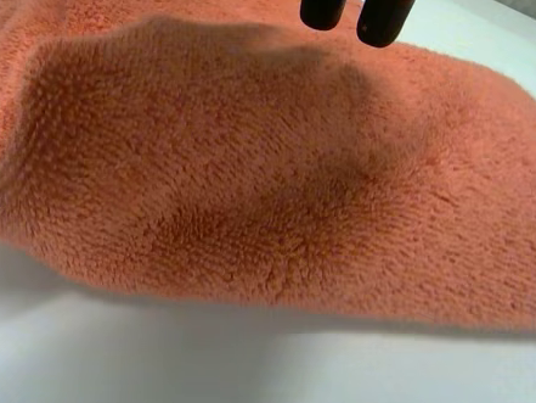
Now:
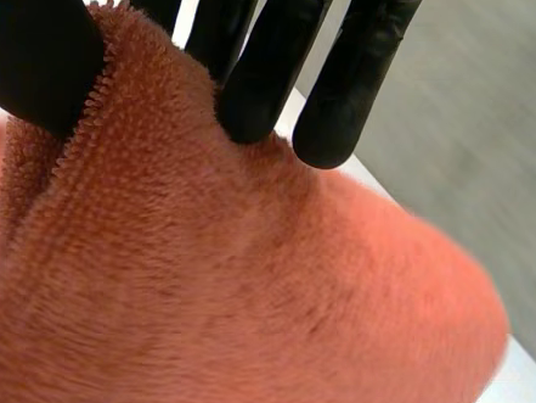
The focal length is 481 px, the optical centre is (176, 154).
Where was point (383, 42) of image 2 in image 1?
moved
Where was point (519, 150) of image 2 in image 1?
out of view
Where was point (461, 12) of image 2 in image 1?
out of view
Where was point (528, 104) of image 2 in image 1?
out of view
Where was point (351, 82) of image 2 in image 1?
moved
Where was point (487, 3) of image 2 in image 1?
out of view
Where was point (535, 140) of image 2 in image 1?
out of view
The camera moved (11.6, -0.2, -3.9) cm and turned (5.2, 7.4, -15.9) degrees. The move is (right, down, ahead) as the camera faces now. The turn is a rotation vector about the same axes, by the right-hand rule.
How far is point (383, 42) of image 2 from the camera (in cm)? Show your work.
In image 1: it moved, so can't triangulate
Estimated depth ≈ 11.6 cm
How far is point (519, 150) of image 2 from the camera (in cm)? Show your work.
In image 1: out of view, so can't triangulate
Estimated depth ≈ 59.6 cm
